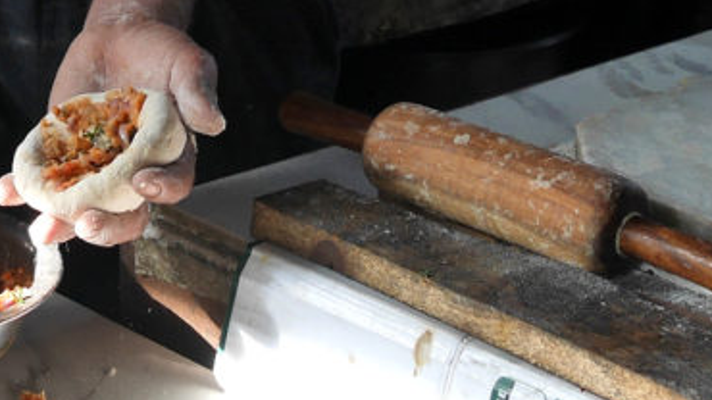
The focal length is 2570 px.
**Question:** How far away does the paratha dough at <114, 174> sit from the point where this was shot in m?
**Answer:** 1.9 m

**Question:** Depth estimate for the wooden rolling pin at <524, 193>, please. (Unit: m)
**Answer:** 1.8 m

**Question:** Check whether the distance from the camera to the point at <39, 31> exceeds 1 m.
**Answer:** yes

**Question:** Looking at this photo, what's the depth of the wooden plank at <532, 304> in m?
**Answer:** 1.8 m

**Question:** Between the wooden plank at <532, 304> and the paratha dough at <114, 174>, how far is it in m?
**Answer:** 0.3 m

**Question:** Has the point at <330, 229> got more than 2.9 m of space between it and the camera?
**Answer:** no

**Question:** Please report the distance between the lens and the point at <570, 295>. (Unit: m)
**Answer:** 1.8 m

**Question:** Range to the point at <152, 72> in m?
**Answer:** 2.0 m

